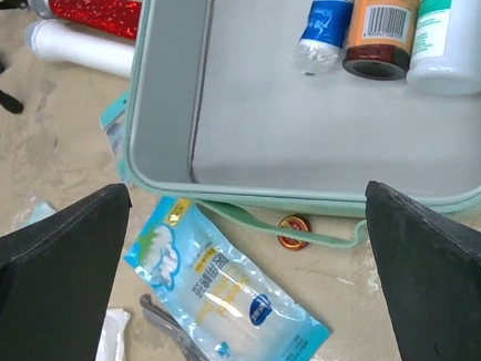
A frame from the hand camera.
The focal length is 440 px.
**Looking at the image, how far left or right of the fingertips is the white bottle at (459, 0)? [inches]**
5.0 in right

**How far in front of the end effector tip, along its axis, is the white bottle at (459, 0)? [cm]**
14.6 cm

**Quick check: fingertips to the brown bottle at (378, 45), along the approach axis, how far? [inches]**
5.6 in

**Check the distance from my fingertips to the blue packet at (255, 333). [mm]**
210 mm

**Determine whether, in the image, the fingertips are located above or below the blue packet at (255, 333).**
above

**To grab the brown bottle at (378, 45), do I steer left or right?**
right

